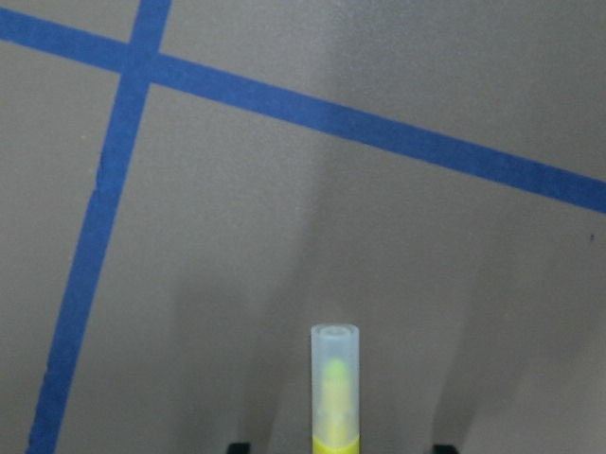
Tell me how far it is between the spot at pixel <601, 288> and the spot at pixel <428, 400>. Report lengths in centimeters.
About 7.1 cm.

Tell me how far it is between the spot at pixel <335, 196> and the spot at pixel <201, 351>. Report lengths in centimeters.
About 7.1 cm.

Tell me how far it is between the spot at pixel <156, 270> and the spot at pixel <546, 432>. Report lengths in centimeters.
About 14.8 cm.

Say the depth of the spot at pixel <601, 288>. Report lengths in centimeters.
14.9 cm, roughly.

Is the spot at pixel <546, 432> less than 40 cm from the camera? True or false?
true

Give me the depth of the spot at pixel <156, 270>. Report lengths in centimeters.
15.0 cm.

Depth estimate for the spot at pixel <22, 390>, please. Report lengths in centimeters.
15.4 cm.

